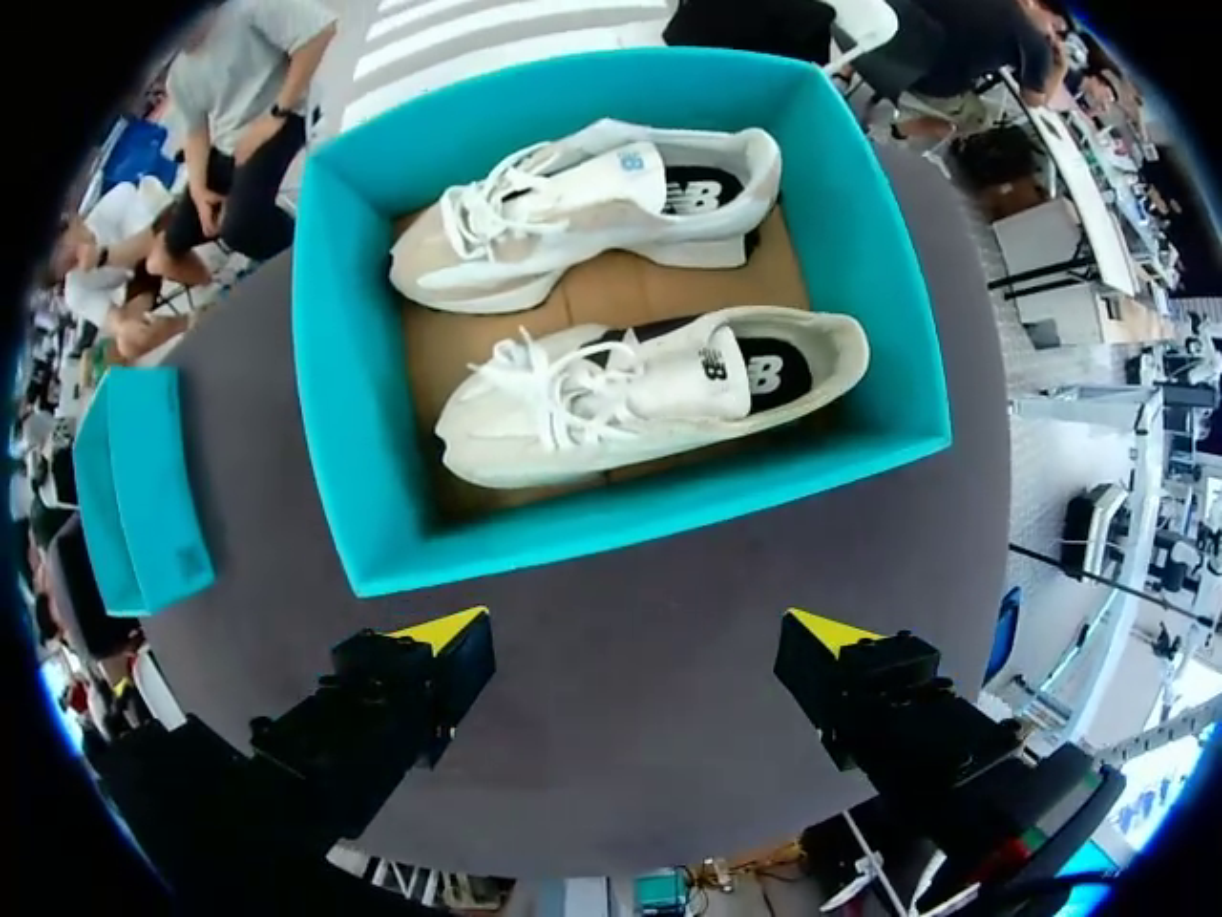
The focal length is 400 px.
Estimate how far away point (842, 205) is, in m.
0.22
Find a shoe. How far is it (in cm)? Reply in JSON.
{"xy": [676, 199], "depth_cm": 25.1}
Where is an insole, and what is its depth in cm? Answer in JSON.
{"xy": [778, 371], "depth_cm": 27.4}
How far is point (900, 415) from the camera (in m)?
0.24
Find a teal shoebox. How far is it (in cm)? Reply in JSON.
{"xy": [384, 170], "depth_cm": 19.4}
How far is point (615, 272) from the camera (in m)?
0.29
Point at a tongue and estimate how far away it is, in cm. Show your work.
Position in the image: (697, 383)
Edge pixels: (646, 373), (745, 373)
Size in pixels = 745 - 646 = 99 px
True size ~ 5.5 cm
Depth = focal length * true size / size in pixels = 400 * 5.5 / 99 = 22.2 cm
